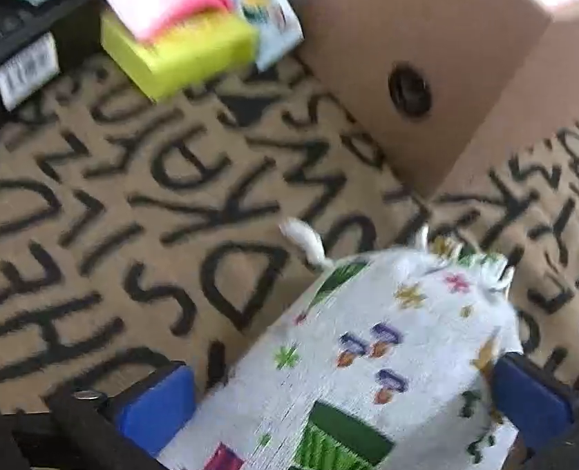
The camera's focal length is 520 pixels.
Checking: how far is the white drawstring pouch at (361, 382) from my camera right now? Tell me briefly.
About 131 millimeters from the camera.

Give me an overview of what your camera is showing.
A white fabric pouch with colorful printed patterns sits between two blue-tipped gripper fingers at the bottom of the view. The surface beneath is brown and covered in black letters. Behind it are a cardboard box on the right and a few blurry items, including a yellow-green one, at the top left.

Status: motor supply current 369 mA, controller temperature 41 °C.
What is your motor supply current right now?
My motor supply current is 369 mA.

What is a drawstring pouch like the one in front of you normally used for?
Holding and carrying small items

Report the depth value at the yellow-green block at (181, 52). Tell me briefly.
Estimated at 242 millimeters.

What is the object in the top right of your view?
It is a brown cardboard box with a dark round hole in its side.

